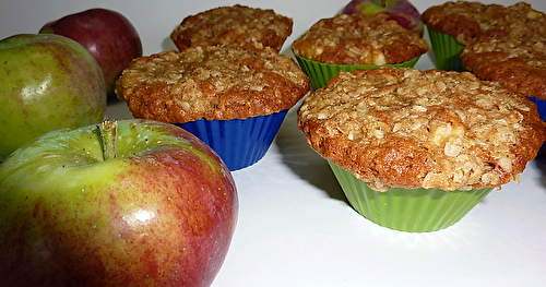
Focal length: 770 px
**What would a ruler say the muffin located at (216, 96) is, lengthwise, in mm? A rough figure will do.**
81 millimeters.

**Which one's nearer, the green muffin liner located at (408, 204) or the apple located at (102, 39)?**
That's the green muffin liner.

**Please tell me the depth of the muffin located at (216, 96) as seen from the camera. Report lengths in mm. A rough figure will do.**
Approximately 339 millimeters.

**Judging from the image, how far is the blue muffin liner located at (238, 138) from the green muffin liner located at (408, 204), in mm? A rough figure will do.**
Around 89 millimeters, point to point.

